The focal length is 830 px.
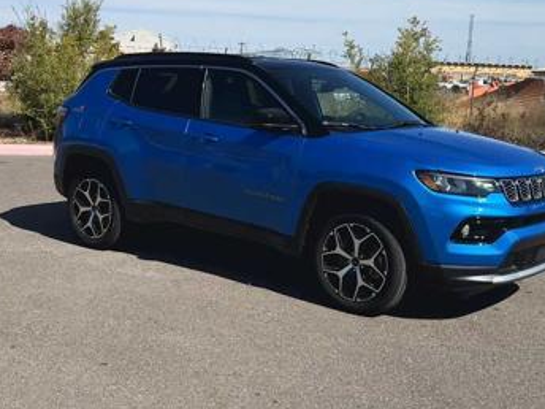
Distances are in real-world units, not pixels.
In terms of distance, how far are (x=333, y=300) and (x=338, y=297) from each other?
0.28ft

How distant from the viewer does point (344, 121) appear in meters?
5.86

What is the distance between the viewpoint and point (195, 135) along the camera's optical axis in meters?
6.21

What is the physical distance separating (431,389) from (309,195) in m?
1.69

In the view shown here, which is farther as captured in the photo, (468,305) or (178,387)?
(468,305)

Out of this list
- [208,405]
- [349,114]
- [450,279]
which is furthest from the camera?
[349,114]

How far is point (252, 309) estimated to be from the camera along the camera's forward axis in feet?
18.4

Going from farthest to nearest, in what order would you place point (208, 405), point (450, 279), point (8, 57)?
1. point (8, 57)
2. point (450, 279)
3. point (208, 405)

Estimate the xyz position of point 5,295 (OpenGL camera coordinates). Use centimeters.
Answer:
(-186, -63, -583)

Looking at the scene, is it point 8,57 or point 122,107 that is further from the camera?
point 8,57

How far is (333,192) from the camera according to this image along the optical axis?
5.41 metres

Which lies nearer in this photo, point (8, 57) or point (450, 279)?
point (450, 279)

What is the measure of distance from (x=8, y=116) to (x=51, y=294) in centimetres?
1298

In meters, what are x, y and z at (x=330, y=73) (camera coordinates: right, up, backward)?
(0.46, 1.05, -6.58)

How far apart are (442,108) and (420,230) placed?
42.9ft

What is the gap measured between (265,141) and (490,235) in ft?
5.53

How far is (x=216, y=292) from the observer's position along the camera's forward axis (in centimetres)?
599

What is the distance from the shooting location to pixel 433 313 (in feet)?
18.6

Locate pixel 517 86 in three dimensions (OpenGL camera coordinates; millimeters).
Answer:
(12019, 5795, -40223)

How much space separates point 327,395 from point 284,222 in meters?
1.75

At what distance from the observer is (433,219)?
5009 mm

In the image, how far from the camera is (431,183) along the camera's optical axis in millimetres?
5036

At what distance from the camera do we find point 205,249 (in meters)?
7.31
